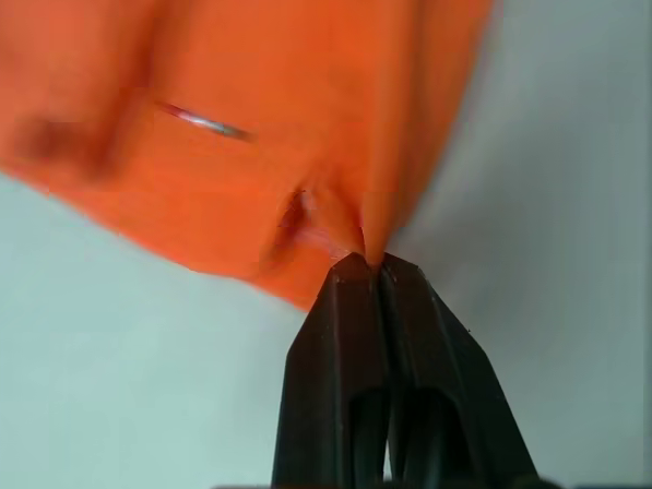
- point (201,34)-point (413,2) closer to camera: point (413,2)
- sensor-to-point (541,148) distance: 12 centimetres
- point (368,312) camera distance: 7 centimetres
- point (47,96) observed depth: 14 centimetres
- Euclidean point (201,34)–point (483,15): 8 centimetres
